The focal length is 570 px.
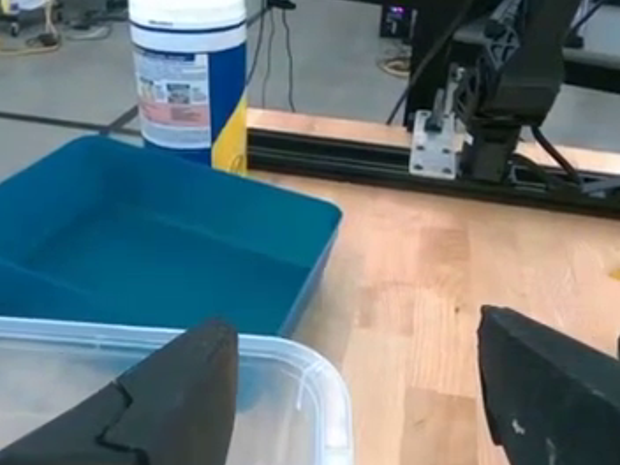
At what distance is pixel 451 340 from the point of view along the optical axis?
44.2cm

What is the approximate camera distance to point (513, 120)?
0.59 metres

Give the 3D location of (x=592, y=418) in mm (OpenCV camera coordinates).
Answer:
(35, 23, 71)

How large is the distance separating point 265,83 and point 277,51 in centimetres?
60.3

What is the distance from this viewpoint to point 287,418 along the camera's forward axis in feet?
0.74

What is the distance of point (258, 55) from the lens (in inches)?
141.14

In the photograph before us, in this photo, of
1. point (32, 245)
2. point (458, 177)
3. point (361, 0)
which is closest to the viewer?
point (32, 245)

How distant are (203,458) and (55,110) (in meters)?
3.14

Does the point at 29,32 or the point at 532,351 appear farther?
the point at 29,32

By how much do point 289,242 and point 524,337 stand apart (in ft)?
1.37

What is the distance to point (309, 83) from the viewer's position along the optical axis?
325.8 cm

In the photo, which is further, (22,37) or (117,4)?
(117,4)

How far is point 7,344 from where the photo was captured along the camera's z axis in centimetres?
22.7

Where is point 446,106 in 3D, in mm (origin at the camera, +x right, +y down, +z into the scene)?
(195, -181, 817)

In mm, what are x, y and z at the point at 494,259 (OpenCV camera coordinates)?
(171, 25, 533)

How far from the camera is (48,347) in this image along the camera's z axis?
8.95 inches

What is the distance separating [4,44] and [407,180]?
3891mm

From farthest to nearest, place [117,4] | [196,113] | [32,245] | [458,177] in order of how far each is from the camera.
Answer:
[117,4]
[458,177]
[196,113]
[32,245]

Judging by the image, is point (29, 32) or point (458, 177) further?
point (29, 32)

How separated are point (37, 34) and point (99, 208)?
396.7cm

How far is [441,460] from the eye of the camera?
35.4 cm

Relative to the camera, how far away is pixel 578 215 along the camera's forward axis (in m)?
0.60

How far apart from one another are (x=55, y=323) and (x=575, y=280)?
44.1 cm
